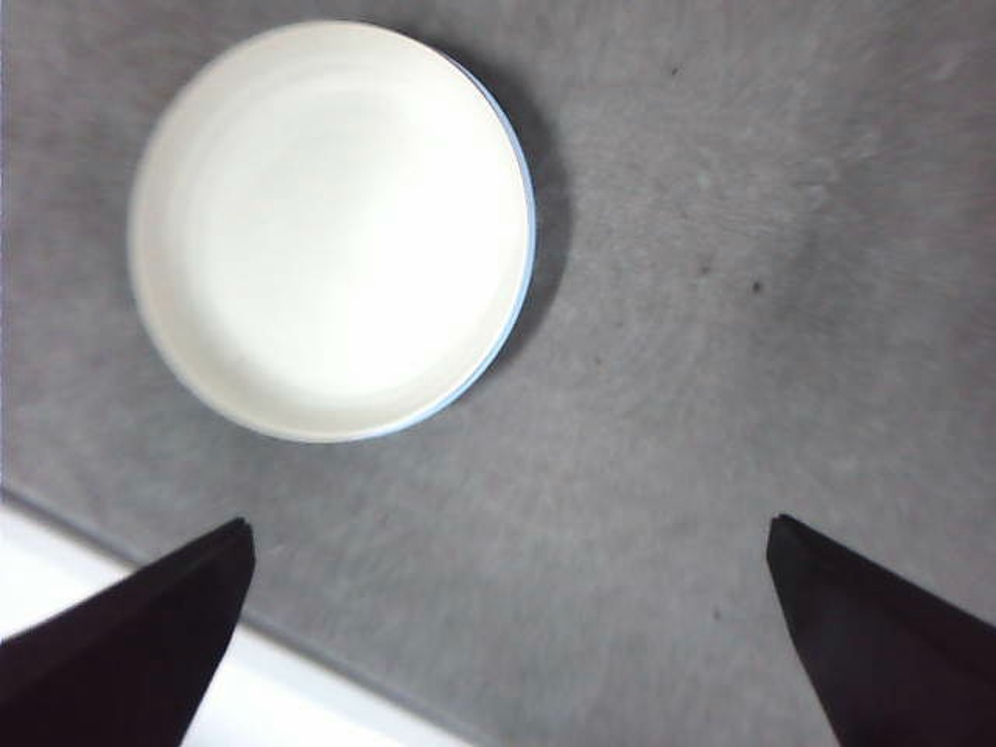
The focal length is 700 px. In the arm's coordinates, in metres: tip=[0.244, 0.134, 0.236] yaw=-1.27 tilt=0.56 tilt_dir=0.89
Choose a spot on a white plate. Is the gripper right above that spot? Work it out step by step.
White plate: pixel (330, 226)
Spot straight below the gripper: (659, 476)
Offset right in the picture ~ -0.164 m
Offset up in the picture ~ 0.124 m
Picture right, in the arm's axes = (cos(yaw), sin(yaw)) = (cos(-1.27), sin(-1.27)) = (0.296, -0.955)
Picture up, in the arm's axes = (-sin(yaw), cos(yaw)) = (0.955, 0.296)
Move = offset right * picture right + offset up * picture up = -0.164 * (0.296, -0.955) + 0.124 * (0.955, 0.296) = (0.070, 0.193) m
Goal = tip + move = (0.244, 0.134) + (0.070, 0.193) = (0.314, 0.327) m
Distance to move = sqrt(0.070**2 + 0.193**2) = 0.205 m
Lined up (within 0.02 m)? 0.205 >= 0.02, so no
